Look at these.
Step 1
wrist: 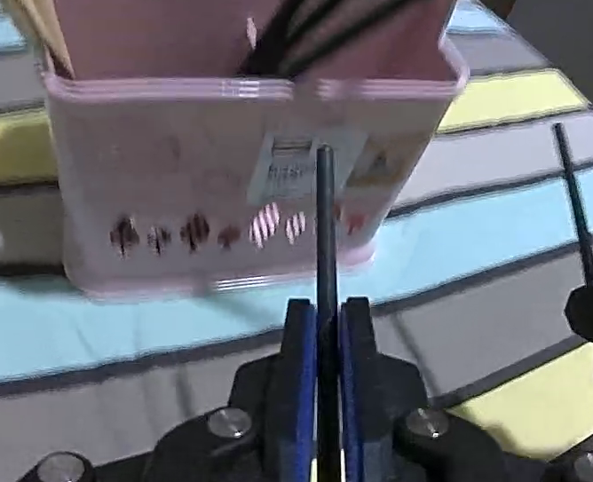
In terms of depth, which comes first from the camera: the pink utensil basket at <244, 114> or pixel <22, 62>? the pink utensil basket at <244, 114>
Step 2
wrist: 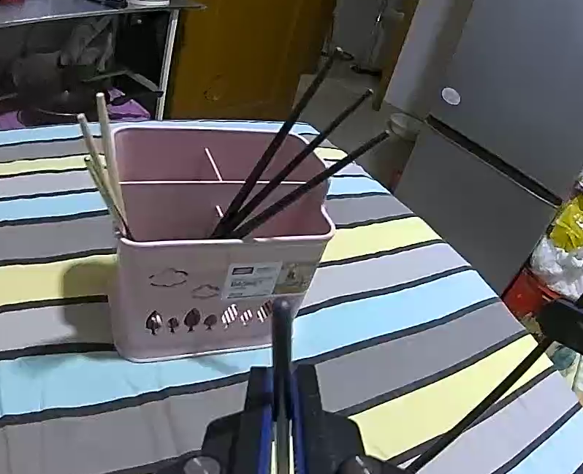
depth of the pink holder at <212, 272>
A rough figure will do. 0.28 m
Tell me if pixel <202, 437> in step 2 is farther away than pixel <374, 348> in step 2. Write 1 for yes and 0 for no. 0
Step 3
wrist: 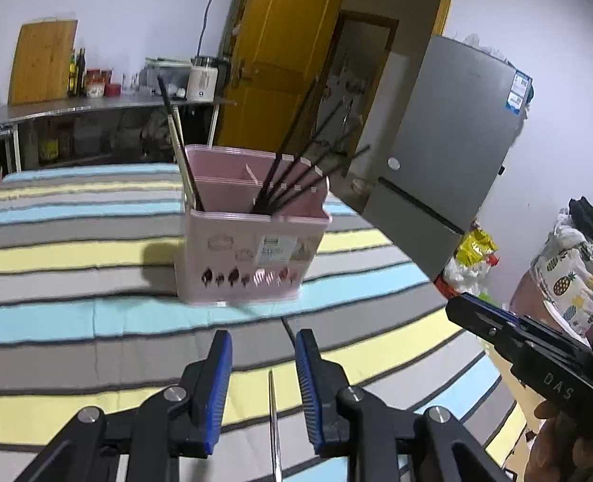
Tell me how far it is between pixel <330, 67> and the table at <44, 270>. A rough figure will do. 3.88 m
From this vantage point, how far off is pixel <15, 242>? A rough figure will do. 0.24 m
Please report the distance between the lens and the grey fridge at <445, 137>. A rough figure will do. 1.07 m
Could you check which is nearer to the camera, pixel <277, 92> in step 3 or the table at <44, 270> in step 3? the table at <44, 270> in step 3
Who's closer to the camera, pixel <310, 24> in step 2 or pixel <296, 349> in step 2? pixel <296, 349> in step 2
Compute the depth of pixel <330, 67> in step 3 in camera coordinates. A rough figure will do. 3.28 m
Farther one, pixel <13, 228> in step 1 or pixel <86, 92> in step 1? pixel <13, 228> in step 1
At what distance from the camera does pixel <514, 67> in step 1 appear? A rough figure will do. 0.40 m
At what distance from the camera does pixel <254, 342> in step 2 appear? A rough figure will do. 0.34 m
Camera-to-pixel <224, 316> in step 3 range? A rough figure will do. 0.29 m
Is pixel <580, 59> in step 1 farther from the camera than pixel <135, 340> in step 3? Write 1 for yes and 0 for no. 1
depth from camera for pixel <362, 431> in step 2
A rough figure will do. 0.31 m
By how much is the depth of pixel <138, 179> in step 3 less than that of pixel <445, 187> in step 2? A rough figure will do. 0.83 m
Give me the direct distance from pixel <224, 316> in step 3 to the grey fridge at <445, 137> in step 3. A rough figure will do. 1.18 m
